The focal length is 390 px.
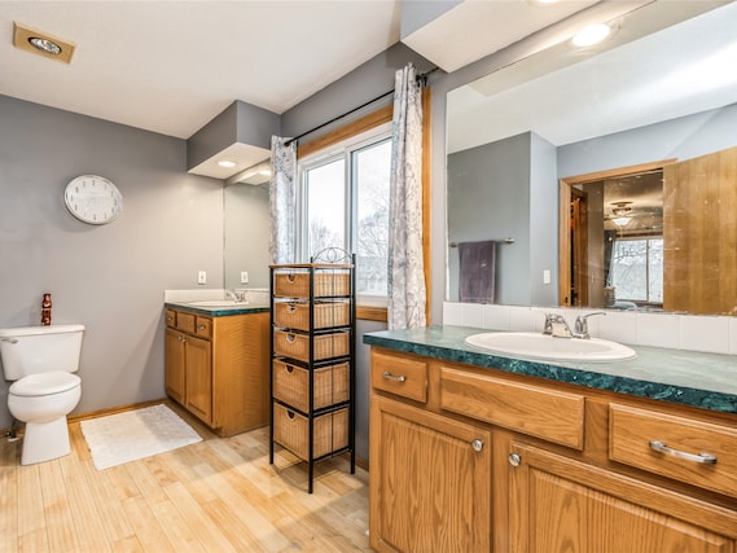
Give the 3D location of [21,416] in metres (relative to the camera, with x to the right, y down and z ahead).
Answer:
(-2.04, 0.82, 2.19)

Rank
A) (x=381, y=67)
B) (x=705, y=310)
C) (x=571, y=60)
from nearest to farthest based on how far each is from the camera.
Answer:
(x=705, y=310) → (x=571, y=60) → (x=381, y=67)

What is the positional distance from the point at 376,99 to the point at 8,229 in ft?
8.89

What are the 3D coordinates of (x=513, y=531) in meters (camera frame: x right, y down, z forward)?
(0.41, 0.72, 1.11)

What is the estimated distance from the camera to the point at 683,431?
0.84m

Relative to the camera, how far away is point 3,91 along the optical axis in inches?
99.7

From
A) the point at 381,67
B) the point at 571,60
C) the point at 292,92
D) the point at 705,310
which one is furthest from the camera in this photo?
the point at 292,92

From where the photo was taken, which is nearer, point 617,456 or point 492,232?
point 617,456

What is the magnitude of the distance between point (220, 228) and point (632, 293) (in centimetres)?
328

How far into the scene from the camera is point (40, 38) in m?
1.95

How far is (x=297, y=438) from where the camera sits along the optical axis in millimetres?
2117

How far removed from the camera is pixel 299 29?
6.37ft

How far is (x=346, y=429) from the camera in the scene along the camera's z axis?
2205 mm

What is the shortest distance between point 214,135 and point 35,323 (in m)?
1.90

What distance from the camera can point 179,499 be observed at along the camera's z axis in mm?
1910

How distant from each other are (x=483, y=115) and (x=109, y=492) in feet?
8.67

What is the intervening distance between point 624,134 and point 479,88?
0.64 m

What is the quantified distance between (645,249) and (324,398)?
62.3 inches

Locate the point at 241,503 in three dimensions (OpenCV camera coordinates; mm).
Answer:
(-631, 1123, 1890)

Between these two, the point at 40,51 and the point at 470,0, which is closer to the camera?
the point at 470,0

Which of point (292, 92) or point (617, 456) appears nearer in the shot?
point (617, 456)

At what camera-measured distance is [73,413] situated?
2.87 m

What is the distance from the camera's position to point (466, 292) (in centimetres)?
185
